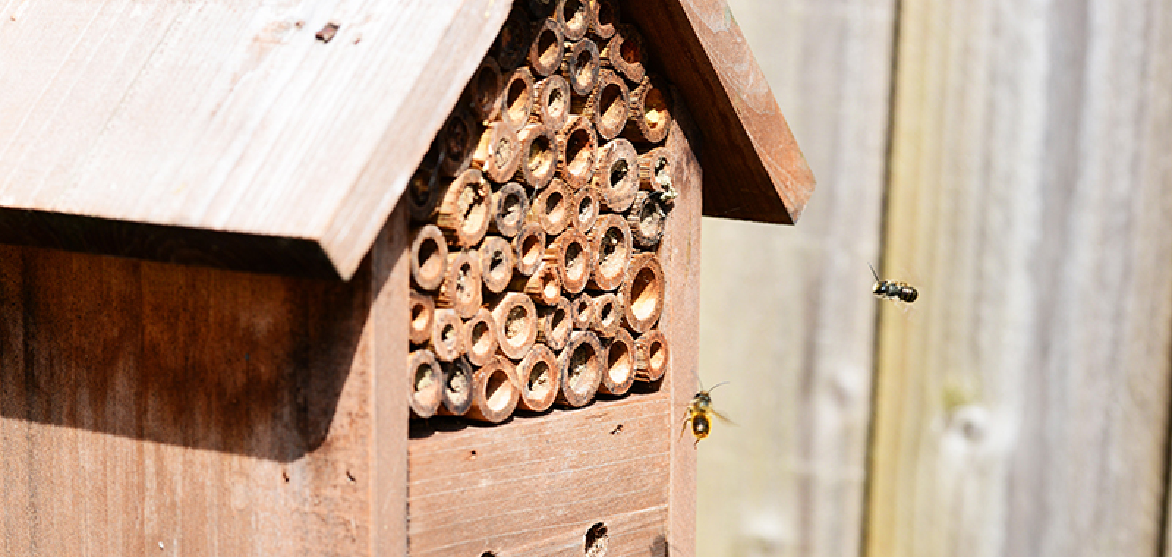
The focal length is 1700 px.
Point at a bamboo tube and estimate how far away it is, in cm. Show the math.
Pixel: (465, 208)
Opposite edges: (459, 245), (473, 169)
Size in pixels = √((473 - 459)² + (245 - 169)²) = 77 px
Physical size ≈ 1.6 cm
Distance from the camera = focal length × physical size / size in pixels = 1700 × 1.6 / 77 = 35.3 cm
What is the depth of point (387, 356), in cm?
33.2
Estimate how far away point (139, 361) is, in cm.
35.4
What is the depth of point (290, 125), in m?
0.311
